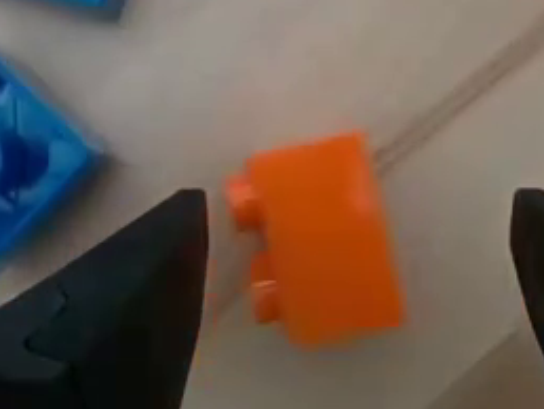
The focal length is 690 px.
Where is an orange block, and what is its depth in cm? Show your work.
Location: (319, 266)
Endpoints: (292, 146), (338, 343)
Size in pixels = √((338 - 292)² + (343 - 146)²) = 202 px
True size ≈ 3.6 cm
Distance = focal length × true size / size in pixels = 690 × 3.6 / 202 = 12.3 cm
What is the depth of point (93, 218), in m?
0.144
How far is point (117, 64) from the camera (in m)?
0.146
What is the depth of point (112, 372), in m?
0.069
